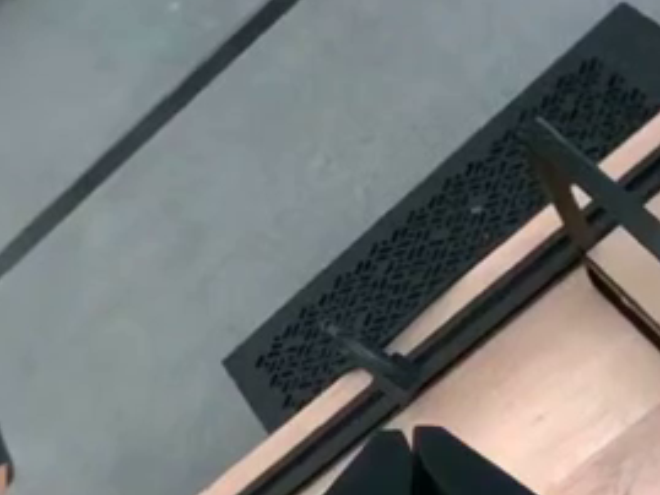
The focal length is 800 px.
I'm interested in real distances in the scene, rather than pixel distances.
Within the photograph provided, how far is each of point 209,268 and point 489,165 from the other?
0.989m

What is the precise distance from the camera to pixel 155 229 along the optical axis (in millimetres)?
1876

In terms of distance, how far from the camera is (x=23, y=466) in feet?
5.743

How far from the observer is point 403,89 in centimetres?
172.6

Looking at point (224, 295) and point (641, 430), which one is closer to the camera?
point (641, 430)

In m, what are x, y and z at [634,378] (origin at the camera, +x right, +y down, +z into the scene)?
(0.174, 0.075, 0.449)

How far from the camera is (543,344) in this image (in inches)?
18.88

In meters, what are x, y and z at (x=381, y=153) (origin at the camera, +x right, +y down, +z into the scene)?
(0.107, -0.192, 1.678)

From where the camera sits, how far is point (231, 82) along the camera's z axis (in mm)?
1970

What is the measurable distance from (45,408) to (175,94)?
83.1 centimetres

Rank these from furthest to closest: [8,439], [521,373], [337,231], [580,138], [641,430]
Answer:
[8,439], [337,231], [580,138], [521,373], [641,430]

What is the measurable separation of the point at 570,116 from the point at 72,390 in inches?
52.38

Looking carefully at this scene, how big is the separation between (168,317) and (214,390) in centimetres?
23.1

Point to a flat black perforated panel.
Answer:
[447,268]

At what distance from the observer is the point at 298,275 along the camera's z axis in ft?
5.369

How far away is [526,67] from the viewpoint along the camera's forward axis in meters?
1.612

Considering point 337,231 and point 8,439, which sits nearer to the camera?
point 337,231

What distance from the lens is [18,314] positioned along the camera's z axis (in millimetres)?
1967
